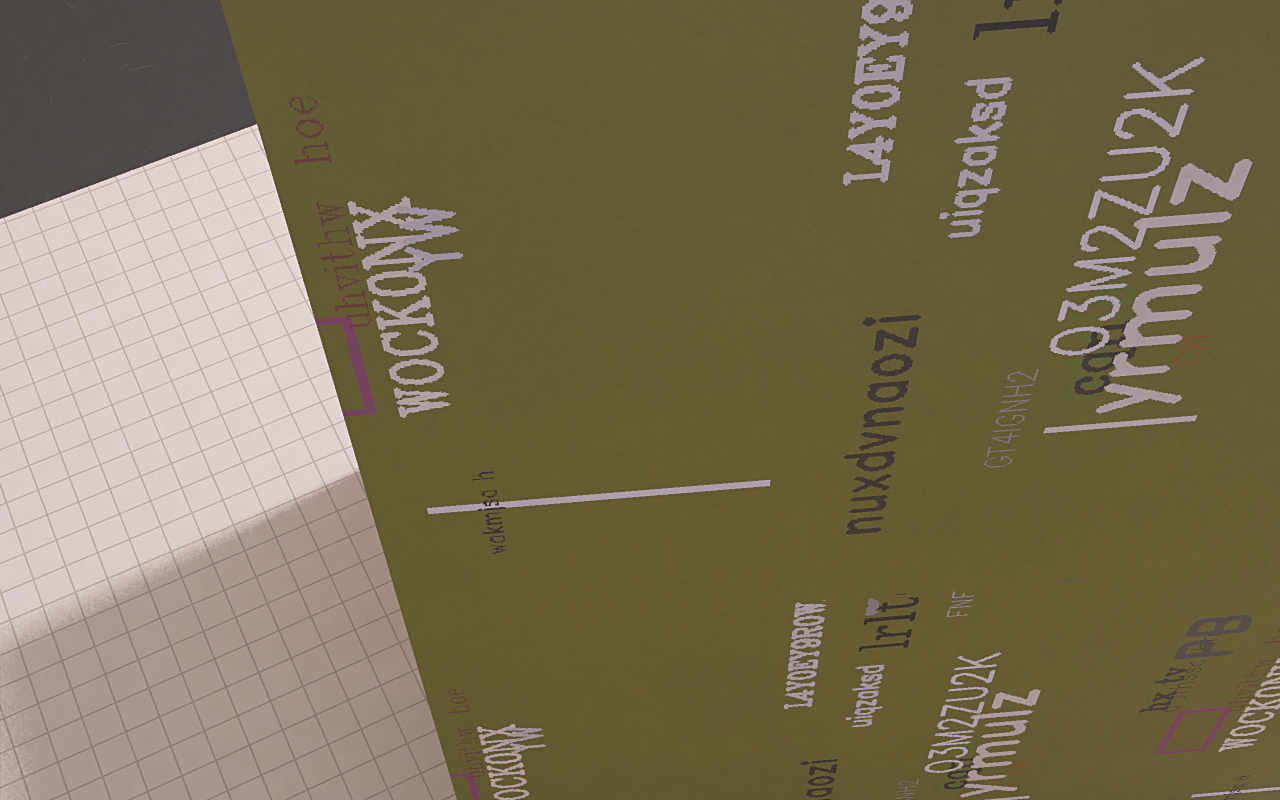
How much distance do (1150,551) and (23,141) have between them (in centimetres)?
137.8

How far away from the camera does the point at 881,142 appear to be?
19.4cm

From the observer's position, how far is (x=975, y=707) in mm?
326

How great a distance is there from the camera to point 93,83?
1.53m

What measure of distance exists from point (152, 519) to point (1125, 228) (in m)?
0.31

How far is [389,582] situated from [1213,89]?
11.52 inches

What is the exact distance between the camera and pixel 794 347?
225 mm

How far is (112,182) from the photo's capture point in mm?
519

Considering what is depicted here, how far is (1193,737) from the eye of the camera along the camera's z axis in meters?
0.35

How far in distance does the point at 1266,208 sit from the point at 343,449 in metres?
0.30

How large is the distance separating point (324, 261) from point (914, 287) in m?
0.07

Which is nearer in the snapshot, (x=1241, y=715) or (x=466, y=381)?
(x=466, y=381)

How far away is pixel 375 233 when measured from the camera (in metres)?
0.20

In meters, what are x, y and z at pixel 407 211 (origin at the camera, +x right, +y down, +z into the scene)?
(-0.026, -0.021, 0.197)

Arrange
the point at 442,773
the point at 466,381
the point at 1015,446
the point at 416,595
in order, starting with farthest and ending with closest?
the point at 442,773
the point at 416,595
the point at 1015,446
the point at 466,381

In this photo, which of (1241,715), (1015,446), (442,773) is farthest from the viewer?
(442,773)

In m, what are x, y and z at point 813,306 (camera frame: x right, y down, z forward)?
(0.021, -0.012, 0.218)

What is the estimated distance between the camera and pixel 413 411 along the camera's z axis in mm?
230

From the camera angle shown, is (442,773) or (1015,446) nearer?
(1015,446)

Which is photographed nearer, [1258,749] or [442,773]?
[1258,749]

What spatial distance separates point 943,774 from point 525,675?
101 mm

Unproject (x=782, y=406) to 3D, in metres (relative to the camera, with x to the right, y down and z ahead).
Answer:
(0.019, 0.001, 0.236)

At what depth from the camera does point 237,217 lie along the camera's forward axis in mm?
510
